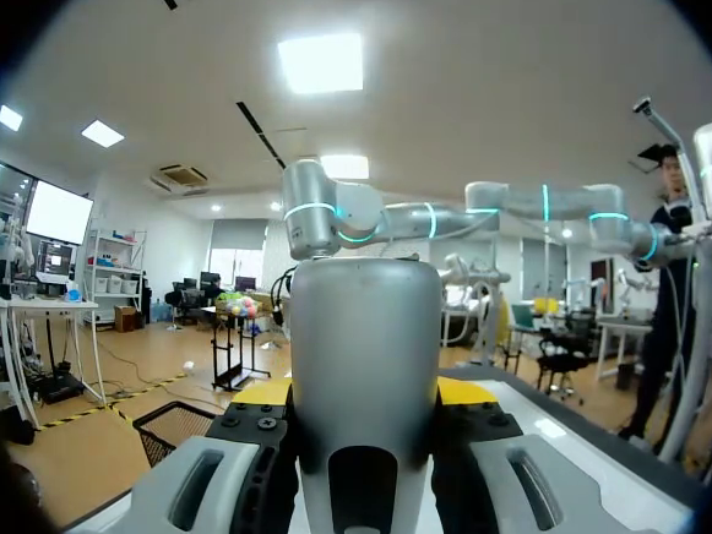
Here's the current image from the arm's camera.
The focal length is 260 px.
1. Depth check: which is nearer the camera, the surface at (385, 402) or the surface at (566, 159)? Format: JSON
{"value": "surface at (385, 402)"}
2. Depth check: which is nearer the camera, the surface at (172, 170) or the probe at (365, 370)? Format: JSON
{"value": "probe at (365, 370)"}
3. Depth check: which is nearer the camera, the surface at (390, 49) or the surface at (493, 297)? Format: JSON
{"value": "surface at (390, 49)"}
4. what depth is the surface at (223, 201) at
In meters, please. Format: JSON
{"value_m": 4.47}
